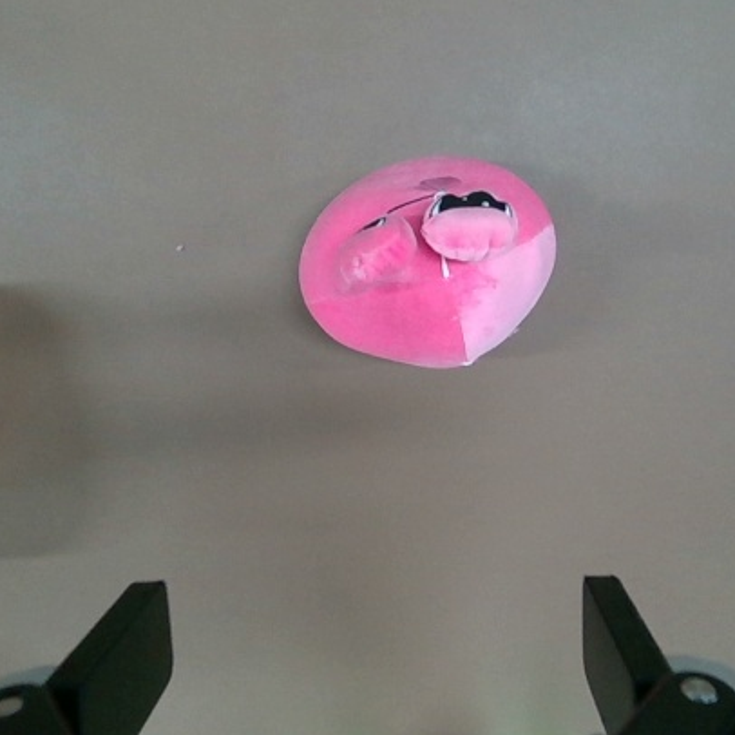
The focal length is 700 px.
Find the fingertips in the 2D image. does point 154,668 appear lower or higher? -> lower
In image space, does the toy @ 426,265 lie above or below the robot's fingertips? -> above
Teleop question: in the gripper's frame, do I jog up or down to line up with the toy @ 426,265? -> up
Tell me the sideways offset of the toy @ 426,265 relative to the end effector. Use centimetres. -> right by 1.5 centimetres
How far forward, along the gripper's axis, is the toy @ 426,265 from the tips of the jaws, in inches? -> 11.0 inches
